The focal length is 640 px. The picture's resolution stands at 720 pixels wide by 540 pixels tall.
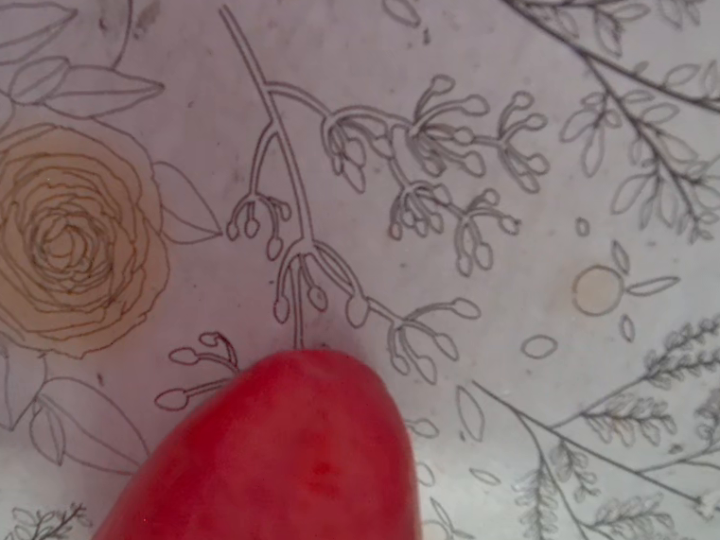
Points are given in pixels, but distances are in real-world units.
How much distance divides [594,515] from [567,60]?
83 mm

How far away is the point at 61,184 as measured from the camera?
0.101m

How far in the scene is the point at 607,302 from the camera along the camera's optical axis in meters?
0.126

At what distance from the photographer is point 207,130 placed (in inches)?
4.09

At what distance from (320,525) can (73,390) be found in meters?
0.056

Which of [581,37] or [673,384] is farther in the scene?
[673,384]

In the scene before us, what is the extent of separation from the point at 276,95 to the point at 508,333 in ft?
0.194

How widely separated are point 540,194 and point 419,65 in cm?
3.1

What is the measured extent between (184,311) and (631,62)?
0.086 meters

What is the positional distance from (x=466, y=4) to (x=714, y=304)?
70mm

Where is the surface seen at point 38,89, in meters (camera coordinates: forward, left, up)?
(0.097, 0.054, 0.028)

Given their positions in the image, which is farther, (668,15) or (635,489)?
(635,489)

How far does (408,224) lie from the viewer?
4.53 inches

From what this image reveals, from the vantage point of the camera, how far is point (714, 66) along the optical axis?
11.8 centimetres

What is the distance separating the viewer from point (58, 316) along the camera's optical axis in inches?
4.21

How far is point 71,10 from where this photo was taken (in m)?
0.095

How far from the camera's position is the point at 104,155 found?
0.102 metres

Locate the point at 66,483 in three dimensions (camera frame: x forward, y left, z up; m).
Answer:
(0.115, 0.057, -0.038)

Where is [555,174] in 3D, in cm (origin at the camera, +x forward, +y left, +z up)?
(11.8, -3.3, 1.6)

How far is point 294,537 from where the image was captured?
0.080m

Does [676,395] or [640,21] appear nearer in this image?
[640,21]
